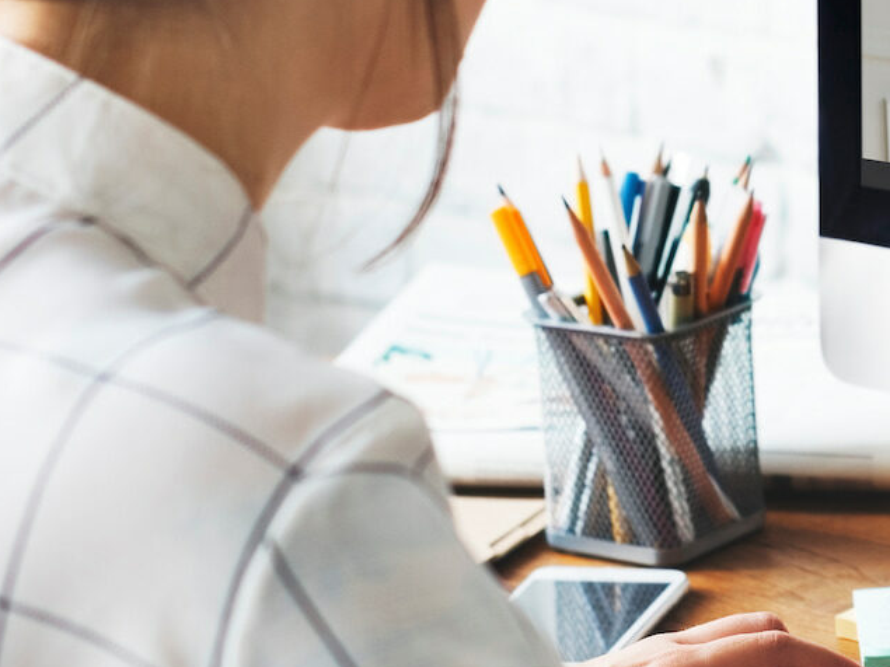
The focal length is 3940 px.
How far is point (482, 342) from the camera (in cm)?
179.3
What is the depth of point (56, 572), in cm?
103.6
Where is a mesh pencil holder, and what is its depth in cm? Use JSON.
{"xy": [649, 437], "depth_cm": 158.0}
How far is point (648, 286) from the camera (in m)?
1.59
